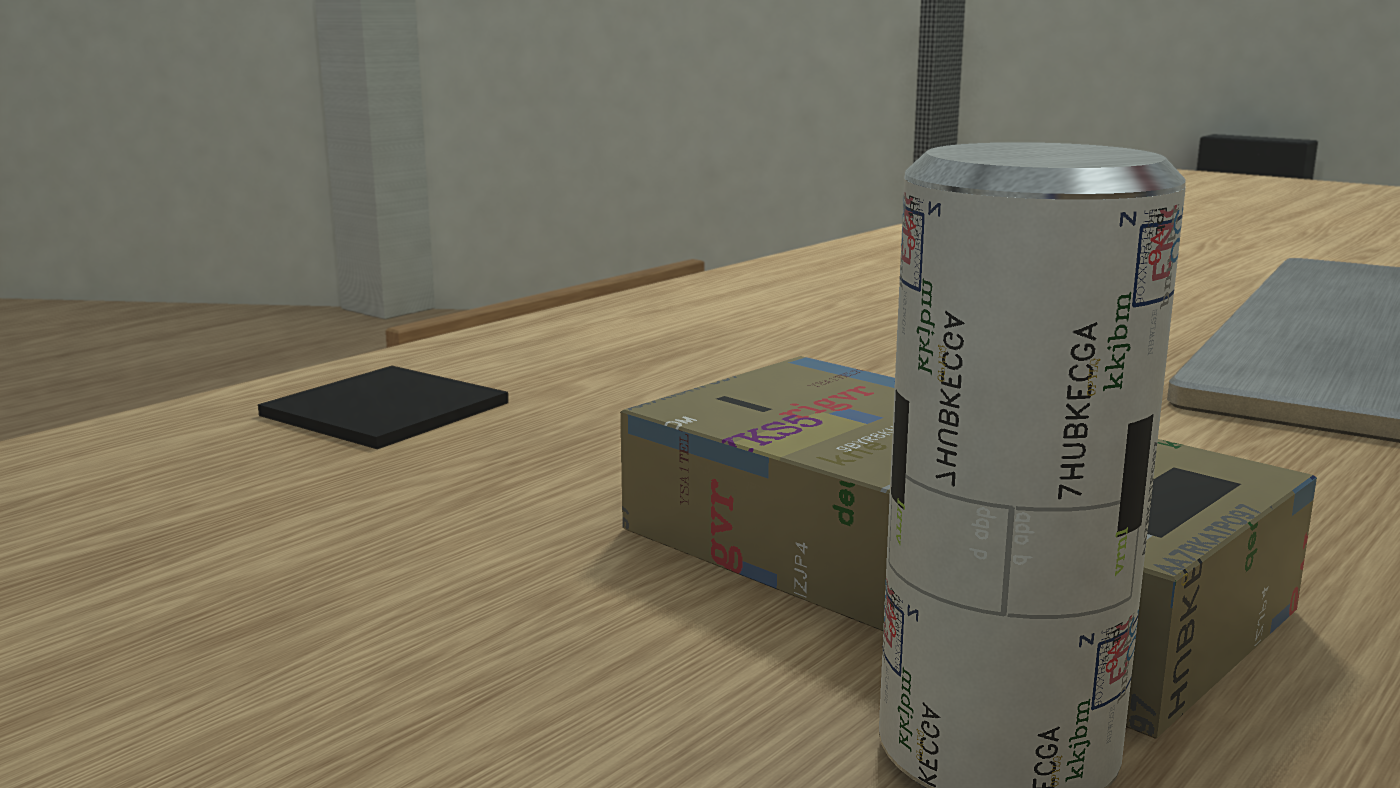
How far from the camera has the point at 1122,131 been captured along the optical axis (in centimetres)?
333.9

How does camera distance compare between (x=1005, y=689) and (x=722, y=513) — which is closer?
(x=1005, y=689)

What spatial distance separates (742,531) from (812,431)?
0.036 m

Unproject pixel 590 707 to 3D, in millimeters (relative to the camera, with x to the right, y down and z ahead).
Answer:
(-26, 76, 305)

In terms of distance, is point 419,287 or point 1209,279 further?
point 419,287

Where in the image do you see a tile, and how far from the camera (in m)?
(383, 406), 0.518 m

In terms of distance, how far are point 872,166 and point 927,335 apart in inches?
129.00

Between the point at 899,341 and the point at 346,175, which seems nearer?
the point at 899,341

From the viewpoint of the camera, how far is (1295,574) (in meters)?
0.344

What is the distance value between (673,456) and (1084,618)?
0.162 m

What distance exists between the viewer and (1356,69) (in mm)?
3234

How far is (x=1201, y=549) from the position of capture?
29.4 centimetres

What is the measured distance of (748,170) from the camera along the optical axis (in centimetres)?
347.4

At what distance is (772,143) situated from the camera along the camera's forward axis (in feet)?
11.305

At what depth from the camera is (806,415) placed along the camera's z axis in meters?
0.391

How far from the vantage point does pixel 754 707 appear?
30.5 centimetres

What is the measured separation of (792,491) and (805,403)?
0.056 metres

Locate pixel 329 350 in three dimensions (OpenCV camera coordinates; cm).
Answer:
(-94.9, -11.1, 323.9)
